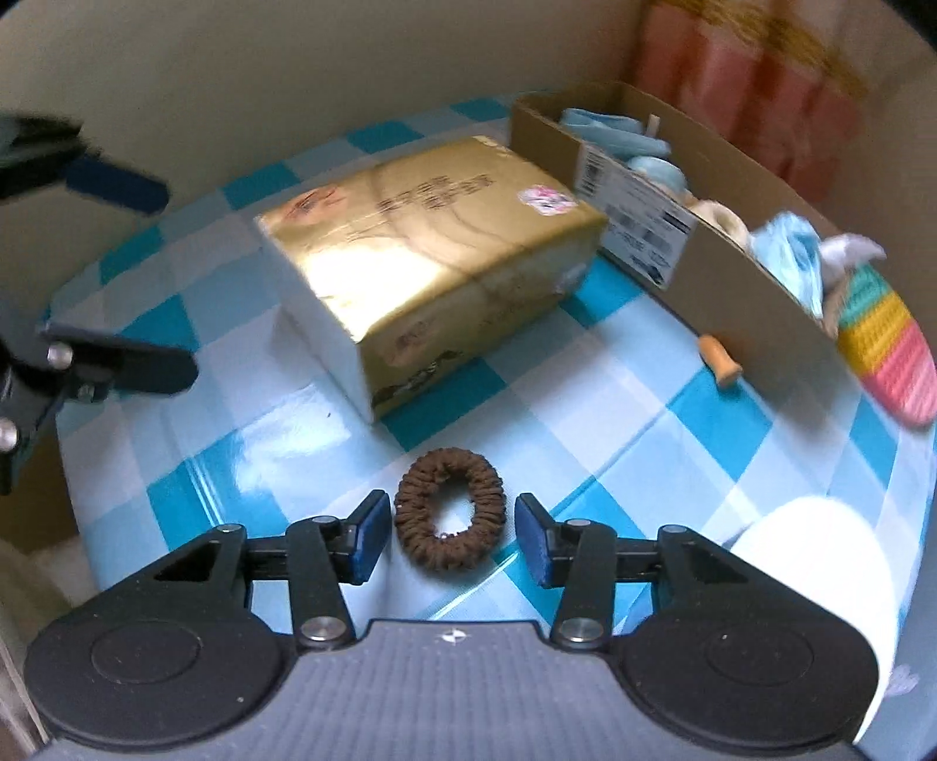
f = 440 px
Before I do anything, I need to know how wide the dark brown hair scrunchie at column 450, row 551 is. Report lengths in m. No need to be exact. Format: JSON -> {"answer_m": 0.04}
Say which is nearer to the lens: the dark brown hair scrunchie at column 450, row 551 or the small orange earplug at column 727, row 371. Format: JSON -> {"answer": "dark brown hair scrunchie"}
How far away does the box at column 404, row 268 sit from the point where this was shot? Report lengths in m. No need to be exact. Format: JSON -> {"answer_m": 0.15}
